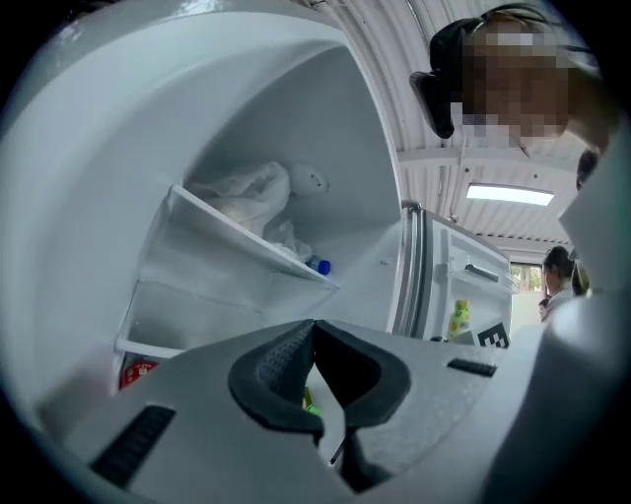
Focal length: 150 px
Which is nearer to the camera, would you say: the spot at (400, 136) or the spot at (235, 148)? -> spot at (235, 148)
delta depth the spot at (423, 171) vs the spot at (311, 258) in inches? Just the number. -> 47.8
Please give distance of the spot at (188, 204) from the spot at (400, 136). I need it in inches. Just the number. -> 82.3
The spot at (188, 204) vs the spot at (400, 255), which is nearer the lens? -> spot at (188, 204)
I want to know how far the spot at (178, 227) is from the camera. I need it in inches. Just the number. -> 11.8
